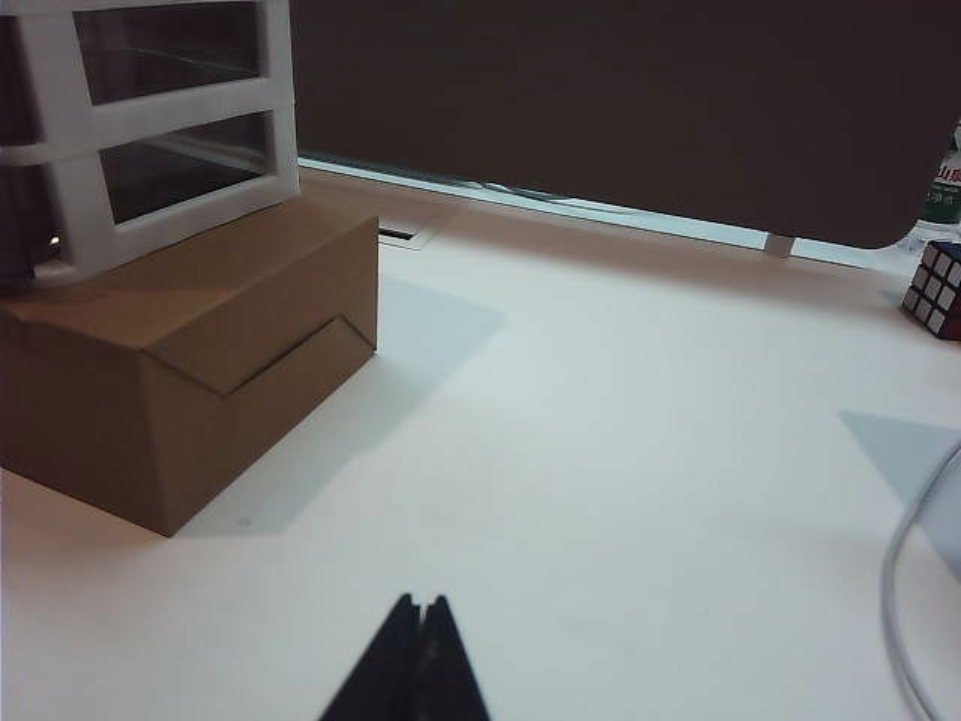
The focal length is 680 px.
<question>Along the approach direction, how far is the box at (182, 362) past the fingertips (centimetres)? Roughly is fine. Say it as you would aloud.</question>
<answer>sixteen centimetres</answer>
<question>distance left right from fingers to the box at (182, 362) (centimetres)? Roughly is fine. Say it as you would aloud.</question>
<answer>left eleven centimetres</answer>
